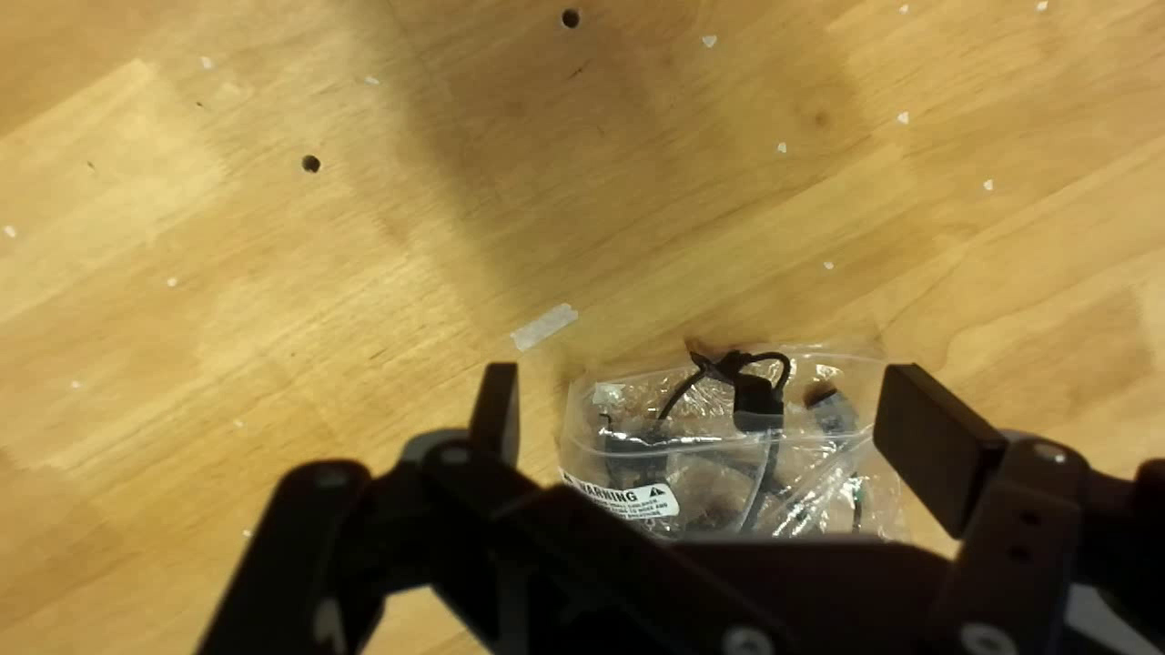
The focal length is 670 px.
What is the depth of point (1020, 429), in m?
0.426
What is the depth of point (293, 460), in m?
0.396
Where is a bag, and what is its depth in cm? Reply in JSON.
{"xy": [627, 382], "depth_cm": 39.9}
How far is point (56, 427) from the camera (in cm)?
37.9
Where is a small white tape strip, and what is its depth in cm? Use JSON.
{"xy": [544, 326], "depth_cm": 38.8}
